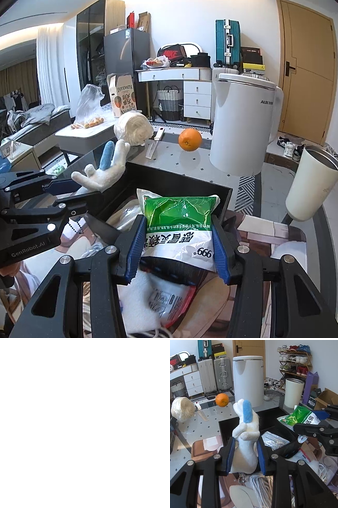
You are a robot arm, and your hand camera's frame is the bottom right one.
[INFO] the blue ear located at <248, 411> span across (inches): 0.5
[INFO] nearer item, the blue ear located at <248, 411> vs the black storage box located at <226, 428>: blue ear
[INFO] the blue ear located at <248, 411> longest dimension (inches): 1.3
